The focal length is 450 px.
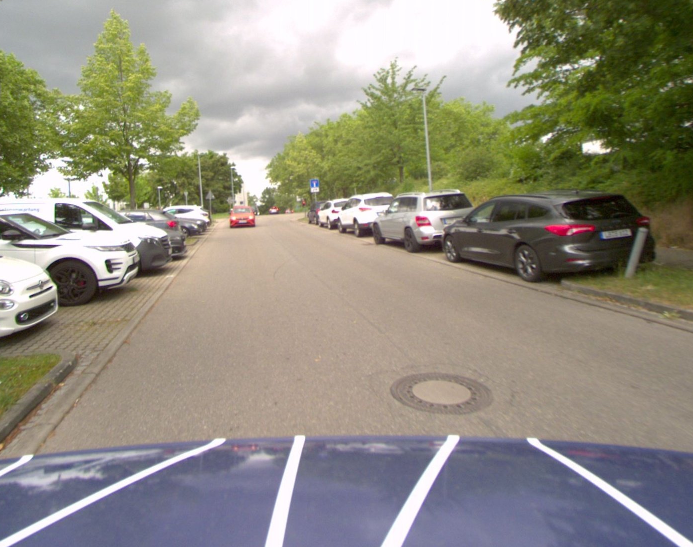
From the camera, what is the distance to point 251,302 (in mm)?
7823

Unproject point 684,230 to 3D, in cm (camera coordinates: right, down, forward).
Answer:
(671, -94, 983)

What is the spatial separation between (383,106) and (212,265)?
1786 cm

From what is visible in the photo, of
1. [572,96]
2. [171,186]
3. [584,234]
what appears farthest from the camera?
[171,186]

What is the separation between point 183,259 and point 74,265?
6928 millimetres

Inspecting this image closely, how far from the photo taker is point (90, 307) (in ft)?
24.9

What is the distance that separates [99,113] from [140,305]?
11.9 meters

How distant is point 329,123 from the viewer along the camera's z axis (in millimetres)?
70102

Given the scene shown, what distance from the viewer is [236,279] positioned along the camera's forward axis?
1013cm

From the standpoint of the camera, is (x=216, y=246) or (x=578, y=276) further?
(x=216, y=246)

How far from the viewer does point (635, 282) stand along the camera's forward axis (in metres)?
6.93

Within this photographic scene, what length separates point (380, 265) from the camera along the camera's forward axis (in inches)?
457

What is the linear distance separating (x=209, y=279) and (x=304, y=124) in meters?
65.4

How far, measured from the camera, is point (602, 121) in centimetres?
1001

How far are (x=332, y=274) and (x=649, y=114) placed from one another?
6767mm

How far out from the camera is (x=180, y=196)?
6459cm

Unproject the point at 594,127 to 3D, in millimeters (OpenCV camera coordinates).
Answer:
(5303, -3186, 10055)

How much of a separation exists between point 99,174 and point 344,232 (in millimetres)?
10390

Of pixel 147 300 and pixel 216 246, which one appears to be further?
pixel 216 246

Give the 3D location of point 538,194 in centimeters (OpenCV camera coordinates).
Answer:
(629, -268, 1559)

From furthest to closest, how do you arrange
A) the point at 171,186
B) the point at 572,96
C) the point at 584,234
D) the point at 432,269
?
the point at 171,186, the point at 432,269, the point at 584,234, the point at 572,96

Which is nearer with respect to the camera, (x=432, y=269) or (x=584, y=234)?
(x=584, y=234)

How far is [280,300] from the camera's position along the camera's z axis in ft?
26.3
